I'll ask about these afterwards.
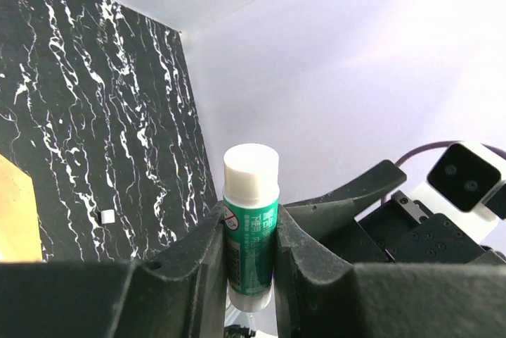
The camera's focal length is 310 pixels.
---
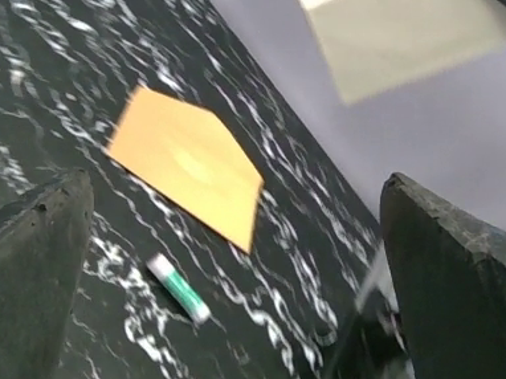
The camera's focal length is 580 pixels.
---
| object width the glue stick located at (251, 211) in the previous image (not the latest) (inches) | 0.7 |
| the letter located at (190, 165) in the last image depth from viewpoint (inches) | 29.0 |
